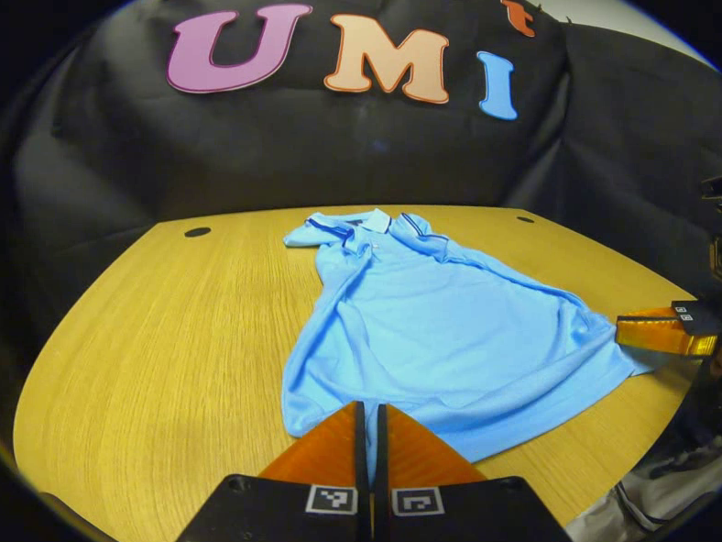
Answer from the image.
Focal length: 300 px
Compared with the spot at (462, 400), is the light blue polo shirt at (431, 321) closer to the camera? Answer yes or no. No
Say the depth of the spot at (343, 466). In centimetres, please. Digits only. 8.1
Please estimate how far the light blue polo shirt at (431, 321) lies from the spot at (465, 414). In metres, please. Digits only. 0.123
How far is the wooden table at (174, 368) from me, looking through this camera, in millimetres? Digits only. 187
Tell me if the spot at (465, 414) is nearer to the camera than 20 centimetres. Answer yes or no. Yes
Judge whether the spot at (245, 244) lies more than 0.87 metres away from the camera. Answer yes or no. No
